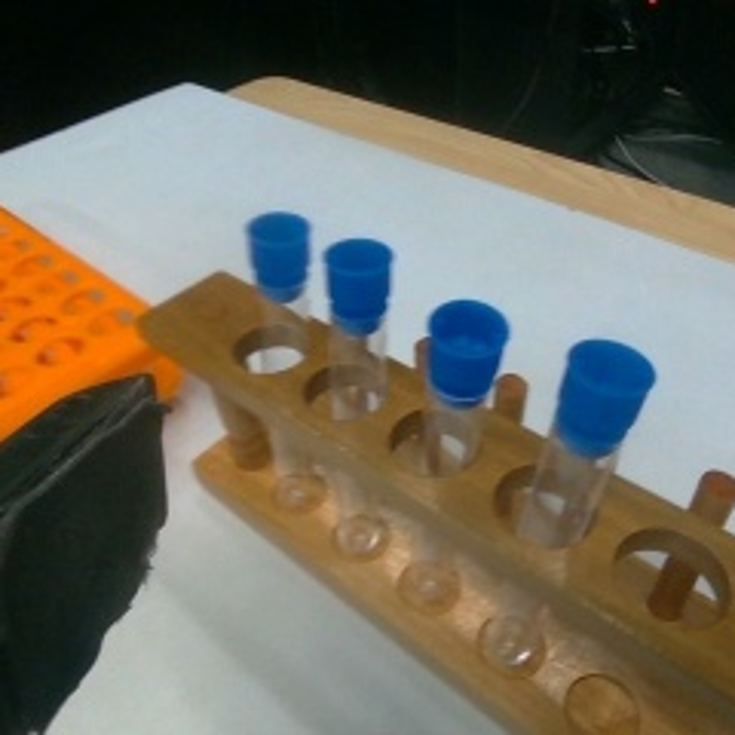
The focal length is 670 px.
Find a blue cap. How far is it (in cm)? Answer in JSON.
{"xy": [467, 326], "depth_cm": 13.6}
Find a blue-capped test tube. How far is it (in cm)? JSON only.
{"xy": [359, 258], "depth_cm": 15.6}
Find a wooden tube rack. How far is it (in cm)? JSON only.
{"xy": [705, 669], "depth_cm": 12.0}
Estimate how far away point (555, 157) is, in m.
0.507
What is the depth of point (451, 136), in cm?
54.7
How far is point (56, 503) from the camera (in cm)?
6.4
